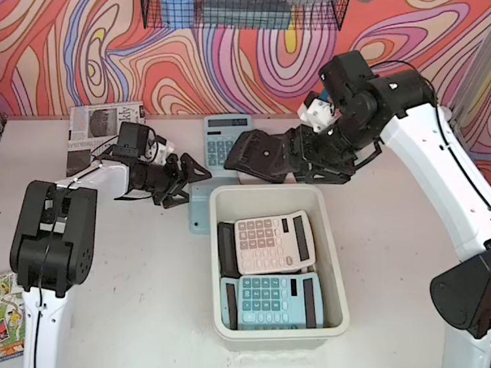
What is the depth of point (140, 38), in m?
1.096
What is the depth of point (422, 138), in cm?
55.3
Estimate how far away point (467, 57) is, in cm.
114.3
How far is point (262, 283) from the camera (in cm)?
87.2
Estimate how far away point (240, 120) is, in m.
1.169
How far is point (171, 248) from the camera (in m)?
1.001
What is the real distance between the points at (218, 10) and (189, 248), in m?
0.476
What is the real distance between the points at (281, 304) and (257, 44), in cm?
58.9
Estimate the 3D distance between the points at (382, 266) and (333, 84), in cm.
46.4
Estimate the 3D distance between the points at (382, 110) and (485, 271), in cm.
20.9
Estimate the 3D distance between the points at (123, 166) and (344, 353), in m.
0.516
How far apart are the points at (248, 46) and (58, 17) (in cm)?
42.9
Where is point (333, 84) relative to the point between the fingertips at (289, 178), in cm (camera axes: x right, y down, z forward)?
3.9, -13.7, -13.3
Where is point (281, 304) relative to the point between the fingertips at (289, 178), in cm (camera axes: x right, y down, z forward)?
-0.9, 22.4, 2.9
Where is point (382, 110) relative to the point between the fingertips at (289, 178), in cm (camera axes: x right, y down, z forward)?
7.0, -9.0, -23.6
